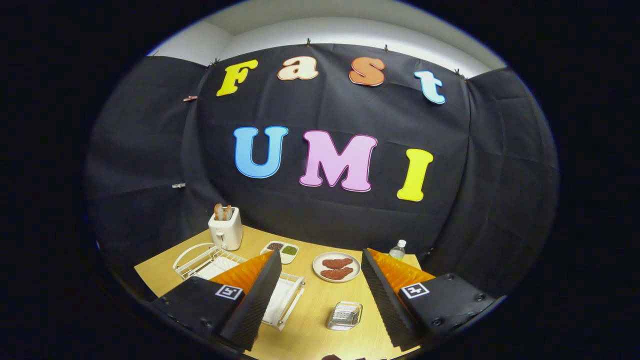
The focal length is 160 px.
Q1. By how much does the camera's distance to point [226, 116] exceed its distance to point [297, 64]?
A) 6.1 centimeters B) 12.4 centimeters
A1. B

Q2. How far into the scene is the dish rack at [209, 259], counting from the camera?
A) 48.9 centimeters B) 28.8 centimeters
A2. A

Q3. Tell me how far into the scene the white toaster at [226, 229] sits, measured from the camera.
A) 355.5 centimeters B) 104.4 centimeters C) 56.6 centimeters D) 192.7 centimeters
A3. C

